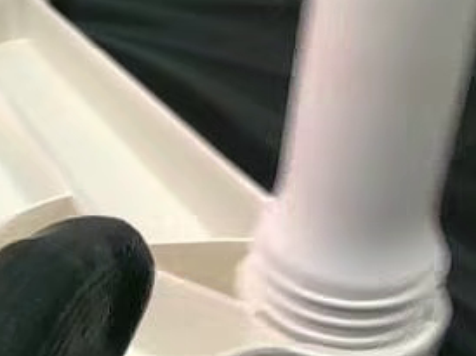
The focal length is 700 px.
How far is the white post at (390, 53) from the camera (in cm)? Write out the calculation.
Physical size ≈ 3.7 cm
Opposite edges: (301, 40), (469, 65)
Apparent size = √((469 - 301)² + (65 - 40)²) = 170 px
Distance from the camera = focal length · physical size / apparent size = 700 · 3.7 / 170 = 15.2 cm
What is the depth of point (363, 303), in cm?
16.1
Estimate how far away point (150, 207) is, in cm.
27.5
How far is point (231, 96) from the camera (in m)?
0.38
